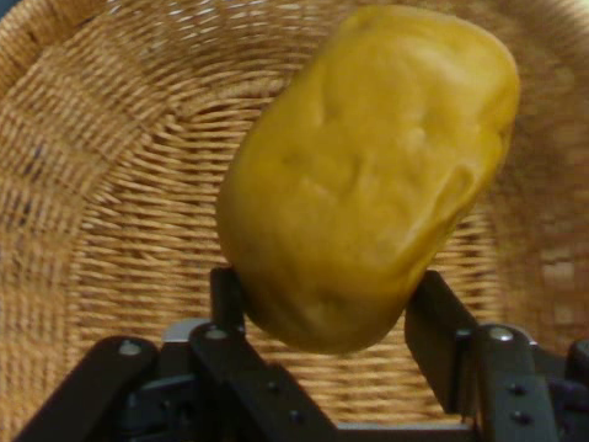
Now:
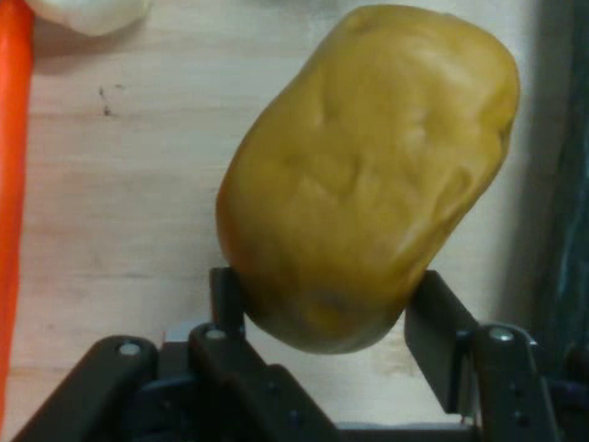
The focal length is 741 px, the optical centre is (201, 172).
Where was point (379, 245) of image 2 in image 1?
moved
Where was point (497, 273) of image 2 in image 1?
out of view
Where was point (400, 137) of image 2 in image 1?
moved
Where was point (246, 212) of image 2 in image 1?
moved
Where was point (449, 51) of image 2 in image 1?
moved
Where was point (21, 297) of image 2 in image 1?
out of view
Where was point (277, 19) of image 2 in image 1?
out of view
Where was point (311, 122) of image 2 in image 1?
moved
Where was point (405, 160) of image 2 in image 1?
moved
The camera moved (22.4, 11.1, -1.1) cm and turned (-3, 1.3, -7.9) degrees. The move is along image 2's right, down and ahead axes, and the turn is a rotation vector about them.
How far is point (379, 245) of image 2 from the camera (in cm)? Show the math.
Same point in image 1: it moved, so can't triangulate
Depth by eye ≈ 14.5 cm
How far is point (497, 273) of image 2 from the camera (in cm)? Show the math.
Same point in image 1: out of view, so can't triangulate
Depth by eye ≈ 25.0 cm
